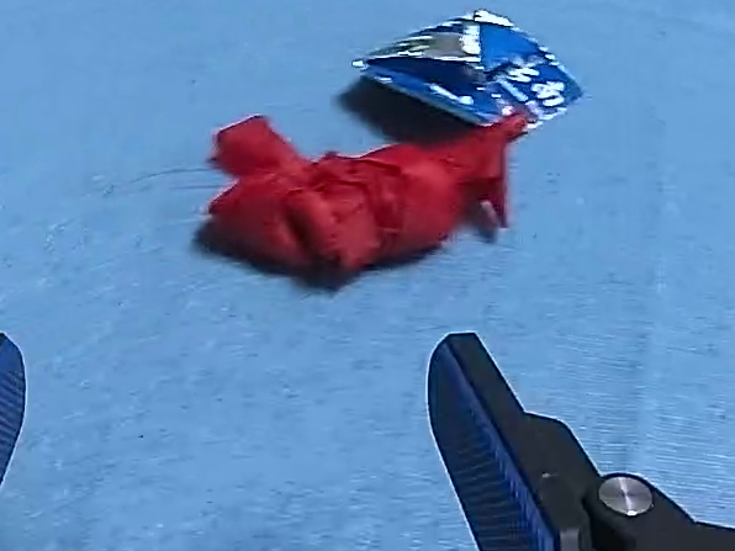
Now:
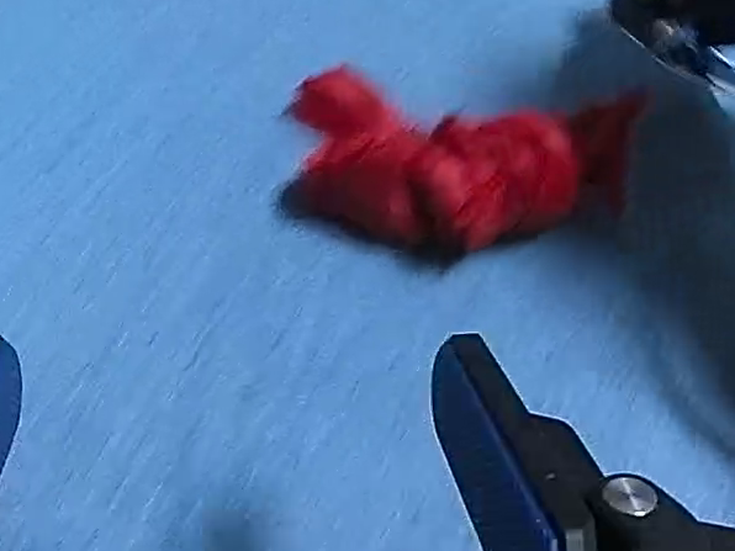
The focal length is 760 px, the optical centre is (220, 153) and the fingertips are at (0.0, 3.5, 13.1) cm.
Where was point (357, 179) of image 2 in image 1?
[248, 214]
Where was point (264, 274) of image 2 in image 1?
[179, 299]
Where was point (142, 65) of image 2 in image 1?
[95, 130]
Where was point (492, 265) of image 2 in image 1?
[379, 282]
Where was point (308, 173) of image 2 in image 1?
[213, 211]
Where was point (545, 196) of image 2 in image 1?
[412, 219]
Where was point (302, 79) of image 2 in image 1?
[217, 131]
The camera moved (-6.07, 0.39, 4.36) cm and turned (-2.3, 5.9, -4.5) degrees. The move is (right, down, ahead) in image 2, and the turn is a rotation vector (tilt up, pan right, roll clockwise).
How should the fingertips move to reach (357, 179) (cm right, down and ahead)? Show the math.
Same point in image 1: (248, 214)
Lens distortion: small
Without the rotation = (248, 214) rotated by (2.3, -5.9, 4.5) degrees = (166, 182)
Disparity in x = 166 − 357 = -191 px
Pixels from centre = 166 − 220 = -54 px
Depth = (focal length × move right − pixels from centre × move ahead) ÷ disparity = (760 × (-6.07) − (-54) × 4.36) ÷ (-191) = (-4613.2 − (-235.44)) ÷ (-191) = -4377.76 ÷ (-191) = 22.9 cm
Right of the camera = (x − centre x) × depth ÷ focal length = (357 − 220) × 22.9 ÷ 760 = 4.1 cm
Down from the camera = (y − centre y) × depth ÷ focal length = (179 − 153) × 22.9 ÷ 760 = 0.8 cm
From the fingertips = (right, down, depth) − fingertips = (4.1, 0.8, 22.9) − (0.0, 3.5, 13.1) = (4.1, -2.7, 9.8) cm
Between the fingers? no
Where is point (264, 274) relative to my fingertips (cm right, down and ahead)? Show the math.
Same point in image 1: (179, 299)
Lens distortion: small
Without the rotation = (179, 299) rotated by (2.3, -5.9, 4.5) degrees = (90, 262)
Disparity in x = 90 − 264 = -174 px
Pixels from centre = 90 − 220 = -130 px
Depth = (focal length × move right − pixels from centre × move ahead) ÷ disparity = (760 × (-6.07) − (-130) × 4.36) ÷ (-174) = (-4613.2 − (-566.8)) ÷ (-174) = -4046.4 ÷ (-174) = 23.3 cm
Right of the camera = (x − centre x) × depth ÷ focal length = (264 − 220) × 23.3 ÷ 760 = 1.3 cm
Down from the camera = (y − centre y) × depth ÷ focal length = (274 − 153) × 23.3 ÷ 760 = 3.7 cm
From the fingertips = (right, down, depth) − fingertips = (1.3, 3.7, 23.3) − (0.0, 3.5, 13.1) = (1.3, 0.2, 10.2) cm
Between the fingers? no
